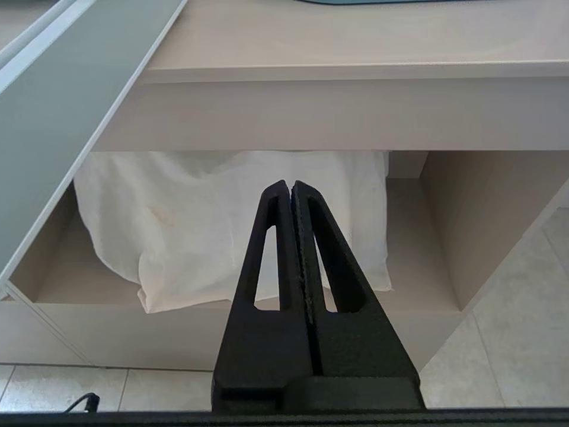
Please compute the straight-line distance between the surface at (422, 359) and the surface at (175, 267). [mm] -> Straight line: 609 mm.
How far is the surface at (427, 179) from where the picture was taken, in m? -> 0.887 m.
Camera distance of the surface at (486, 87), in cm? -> Maybe 35.9 cm.
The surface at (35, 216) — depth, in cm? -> 18.3 cm or so.
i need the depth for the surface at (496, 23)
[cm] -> I'd estimate 38.2 cm.
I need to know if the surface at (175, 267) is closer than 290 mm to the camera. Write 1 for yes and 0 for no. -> 0
